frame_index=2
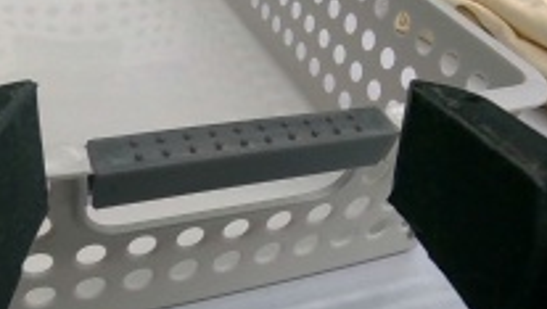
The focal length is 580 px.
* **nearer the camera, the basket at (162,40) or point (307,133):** point (307,133)
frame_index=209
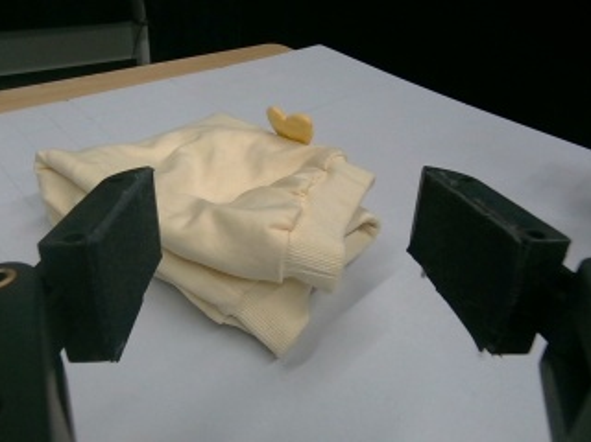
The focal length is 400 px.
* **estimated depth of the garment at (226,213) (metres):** 0.197
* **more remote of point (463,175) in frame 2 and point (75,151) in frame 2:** point (75,151) in frame 2
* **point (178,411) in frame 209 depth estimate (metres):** 0.174
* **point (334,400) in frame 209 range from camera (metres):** 0.192
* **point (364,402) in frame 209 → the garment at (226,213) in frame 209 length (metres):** 0.114
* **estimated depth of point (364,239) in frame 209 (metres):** 0.248
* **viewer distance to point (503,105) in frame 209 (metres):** 0.806
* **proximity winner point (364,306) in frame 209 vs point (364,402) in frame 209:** point (364,402) in frame 209
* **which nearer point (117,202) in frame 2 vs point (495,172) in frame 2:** point (495,172) in frame 2
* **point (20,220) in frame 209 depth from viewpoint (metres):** 0.250
